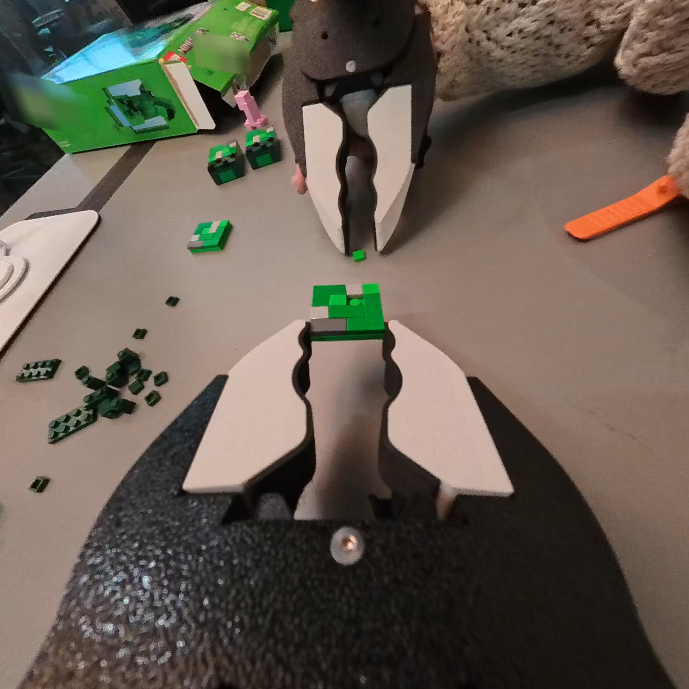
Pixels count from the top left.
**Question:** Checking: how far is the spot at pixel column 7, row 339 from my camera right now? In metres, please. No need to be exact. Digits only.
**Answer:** 0.25

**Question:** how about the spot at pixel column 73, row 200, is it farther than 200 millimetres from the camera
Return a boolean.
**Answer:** true

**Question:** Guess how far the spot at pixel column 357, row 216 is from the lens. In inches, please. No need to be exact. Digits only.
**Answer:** 9

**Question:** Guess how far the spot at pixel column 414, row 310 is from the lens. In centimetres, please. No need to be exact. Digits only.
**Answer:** 18

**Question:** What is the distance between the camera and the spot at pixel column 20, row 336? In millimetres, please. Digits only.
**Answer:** 259

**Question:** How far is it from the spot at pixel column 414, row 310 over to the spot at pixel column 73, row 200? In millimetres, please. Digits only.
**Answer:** 470

